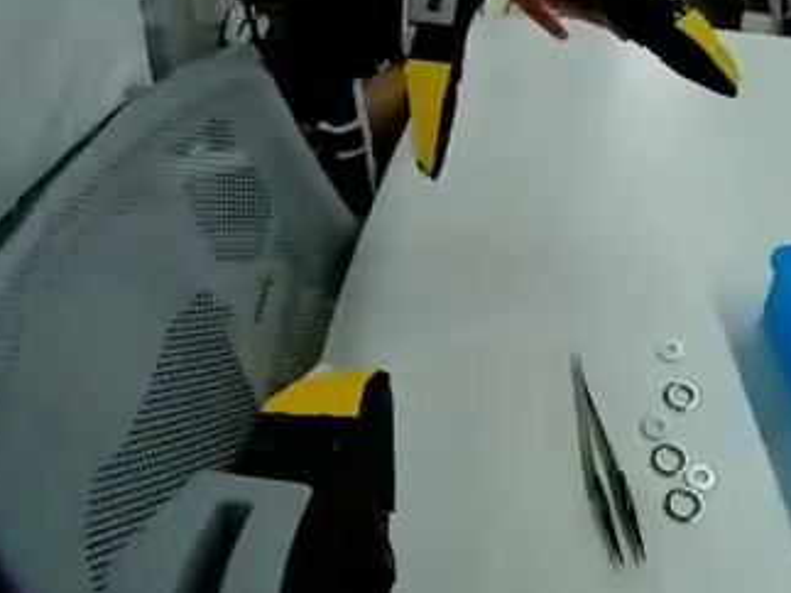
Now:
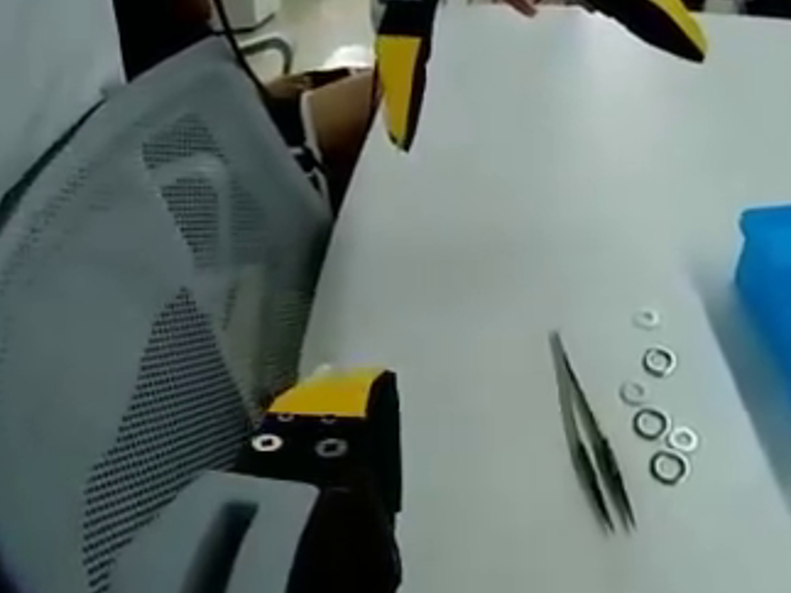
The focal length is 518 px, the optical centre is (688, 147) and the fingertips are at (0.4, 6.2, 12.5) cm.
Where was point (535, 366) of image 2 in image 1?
[553, 390]
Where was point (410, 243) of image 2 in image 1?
[434, 261]
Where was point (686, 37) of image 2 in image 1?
[720, 71]
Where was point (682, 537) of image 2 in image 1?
[693, 574]
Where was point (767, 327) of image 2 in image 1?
out of view
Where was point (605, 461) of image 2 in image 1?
[620, 494]
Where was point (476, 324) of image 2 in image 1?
[496, 346]
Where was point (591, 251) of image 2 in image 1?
[617, 279]
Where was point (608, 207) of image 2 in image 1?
[637, 235]
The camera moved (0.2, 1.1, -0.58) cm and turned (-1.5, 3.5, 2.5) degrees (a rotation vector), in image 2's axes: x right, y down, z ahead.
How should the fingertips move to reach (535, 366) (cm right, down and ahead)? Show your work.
Same point in image 1: (553, 390)
Lens distortion: too large to triangulate
Depth ≈ 25.4 cm
Right of the camera ≈ -8.3 cm
Down from the camera ≈ 11.8 cm
Offset = (right, down, depth) - fingertips = (-8.3, 11.8, 25.4) - (0.4, 6.2, 12.5) = (-8.7, 5.6, 12.9) cm
Between the fingers? no
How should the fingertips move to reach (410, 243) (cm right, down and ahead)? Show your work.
Same point in image 1: (434, 261)
Lens distortion: too large to triangulate
Depth ≈ 31.1 cm
Right of the camera ≈ -18.8 cm
Down from the camera ≈ 6.5 cm
Offset = (right, down, depth) - fingertips = (-18.8, 6.5, 31.1) - (0.4, 6.2, 12.5) = (-19.2, 0.3, 18.6) cm
Between the fingers? no
